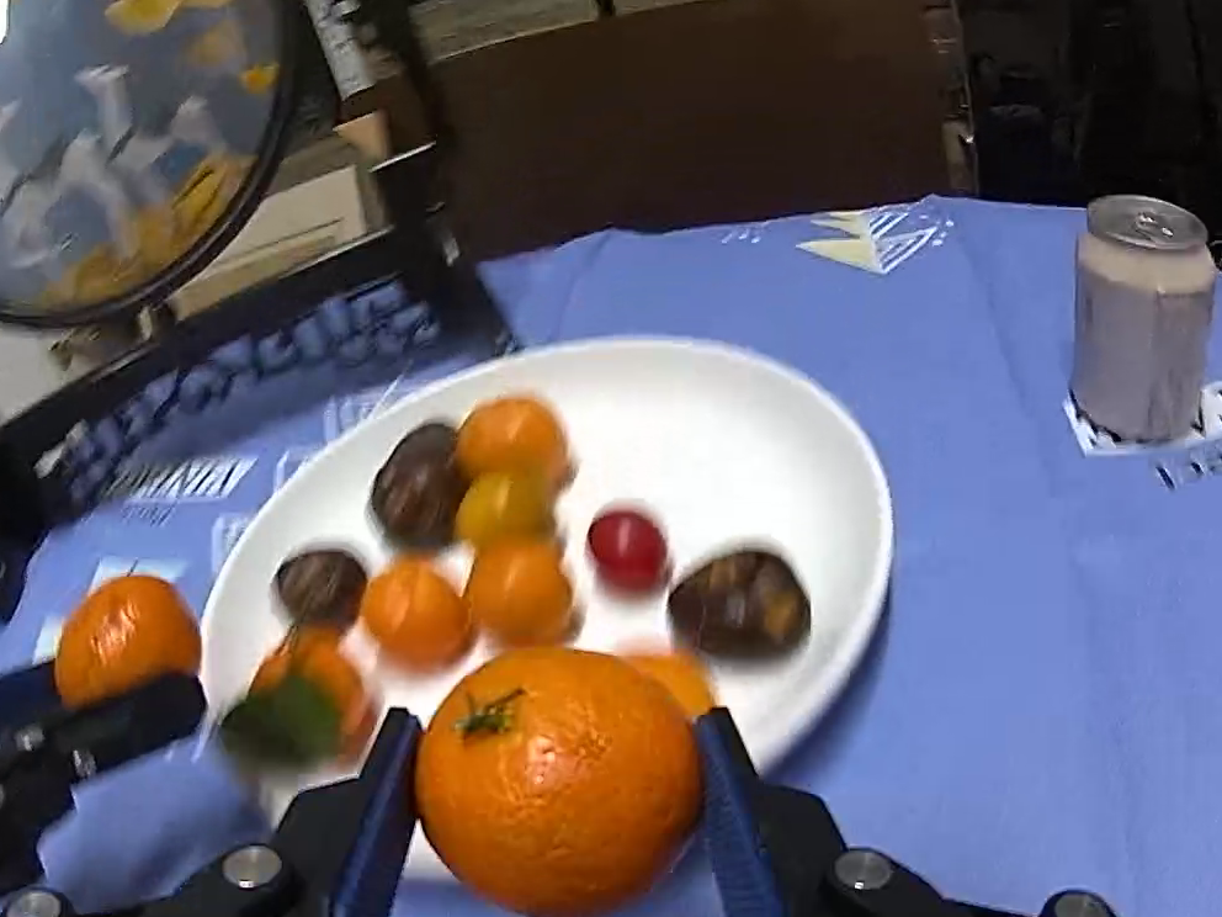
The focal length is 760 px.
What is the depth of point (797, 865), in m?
0.07
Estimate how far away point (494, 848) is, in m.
0.10
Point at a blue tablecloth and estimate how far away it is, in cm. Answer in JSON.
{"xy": [1108, 736], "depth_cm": 16.9}
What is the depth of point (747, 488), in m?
0.29
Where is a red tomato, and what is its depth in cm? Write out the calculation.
Position in the image: (628, 547)
Opposite edges: (623, 506), (631, 598)
Size in pixels = √((631 − 623)² + (598 − 506)²) = 92 px
True size ≈ 3.1 cm
Distance from the camera = focal length × true size ÷ size in pixels = 760 × 3.1 ÷ 92 = 25.6 cm
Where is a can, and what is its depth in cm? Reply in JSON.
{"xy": [1148, 318], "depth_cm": 21.1}
